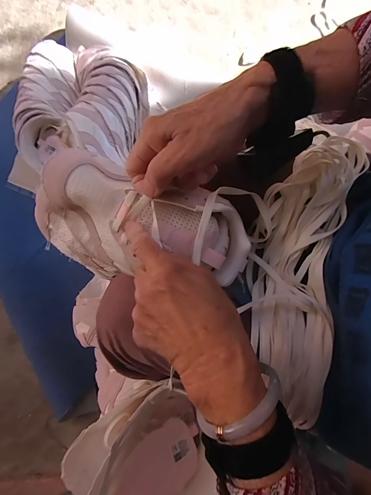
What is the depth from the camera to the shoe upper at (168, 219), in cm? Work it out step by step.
Edges: (36, 193), (244, 264)
Physical size parallel to the image plane ≈ 23.4 cm
Apparent size = √((244 - 36)² + (264 - 193)²) = 220 px
Focal length ≈ 280 px
Distance from the camera = focal length · physical size / apparent size = 280 · 23.4 / 220 = 29.8 cm
